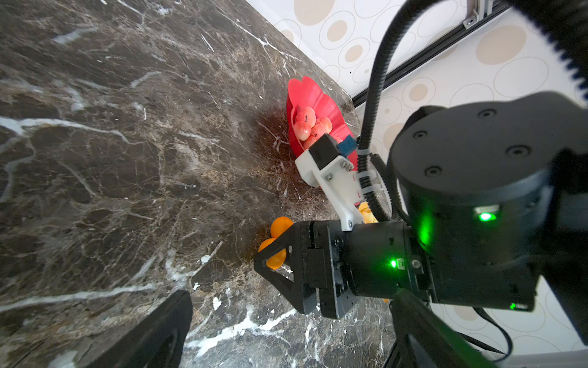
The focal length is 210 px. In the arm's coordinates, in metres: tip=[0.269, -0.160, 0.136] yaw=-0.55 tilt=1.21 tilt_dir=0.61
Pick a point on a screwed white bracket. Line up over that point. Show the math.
Screwed white bracket: pixel (335, 179)
Where the gripper would land: (178, 311)
Offset right in the image ~ 0.076 m
Offset up in the image ~ 0.103 m
Image right, in the arm's axes = (cos(yaw), sin(yaw)) = (cos(-0.55), sin(-0.55)) = (0.853, -0.523)
Image up, in the arm's axes = (-sin(yaw), cos(yaw)) = (0.523, 0.853)
Move = offset right * image right + offset up * image up = 0.076 * (0.853, -0.523) + 0.103 * (0.523, 0.853) = (0.119, 0.048) m
Target = tip + move = (0.269, -0.160) + (0.119, 0.048) = (0.388, -0.112) m
Distance to move = sqrt(0.119**2 + 0.048**2) = 0.128 m
Lined up to begin with (within 0.02 m)? 0.128 >= 0.02, so no
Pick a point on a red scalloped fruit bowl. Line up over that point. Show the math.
Red scalloped fruit bowl: pixel (305, 92)
Where the gripper would land: (178, 311)
Offset right in the image ~ 0.134 m
Offset up in the image ~ 0.364 m
Image right, in the arm's axes = (cos(yaw), sin(yaw)) = (cos(-0.55), sin(-0.55)) = (0.853, -0.523)
Image up, in the arm's axes = (-sin(yaw), cos(yaw)) = (0.523, 0.853)
Move = offset right * image right + offset up * image up = 0.134 * (0.853, -0.523) + 0.364 * (0.523, 0.853) = (0.305, 0.240) m
Target = tip + move = (0.269, -0.160) + (0.305, 0.240) = (0.574, 0.080) m
Distance to move = sqrt(0.305**2 + 0.240**2) = 0.388 m
Lined up to begin with (within 0.02 m)? 0.388 >= 0.02, so no
